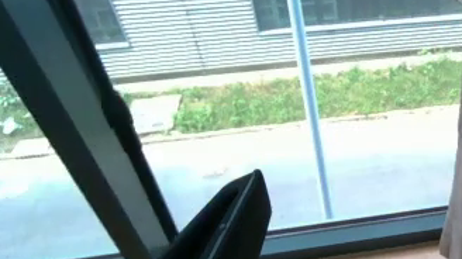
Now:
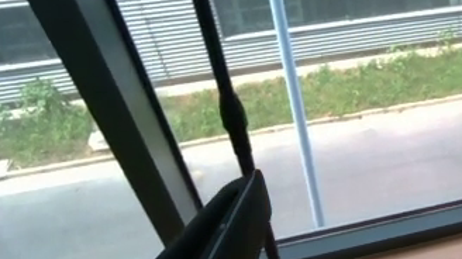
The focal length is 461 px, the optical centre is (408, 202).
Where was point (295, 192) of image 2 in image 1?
[319, 184]
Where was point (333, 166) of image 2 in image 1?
[356, 163]
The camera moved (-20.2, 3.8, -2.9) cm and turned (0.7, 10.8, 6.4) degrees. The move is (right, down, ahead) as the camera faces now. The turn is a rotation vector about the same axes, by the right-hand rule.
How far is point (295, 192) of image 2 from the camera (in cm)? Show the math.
Same point in image 1: (319, 184)
Lens distortion: small
With the camera's turn undone = (319, 184) rotated by (-0.7, -10.8, -6.4) degrees = (223, 204)
Parallax in x = 223 - 295 = -72 px
Pixels from centre = 223 - 408 = -185 px
Depth = (focal length * move right - pixels from centre * move ahead) / parallax = (461 * (-20.2) - (-185) * (-2.9)) / (-72) = (-9312.2 - 536.5) / (-72) = -9848.7 / (-72) = 136.8 cm
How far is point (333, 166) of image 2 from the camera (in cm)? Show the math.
Same point in image 1: (356, 163)
Lens distortion: small
With the camera's turn undone = (356, 163) rotated by (-0.7, -10.8, -6.4) degrees = (261, 178)
Parallax in x = 261 - 333 = -72 px
Pixels from centre = 261 - 408 = -147 px
Depth = (focal length * move right - pixels from centre * move ahead) / parallax = (461 * (-20.2) - (-147) * (-2.9)) / (-72) = (-9312.2 - 426.3) / (-72) = -9738.5 / (-72) = 135.3 cm
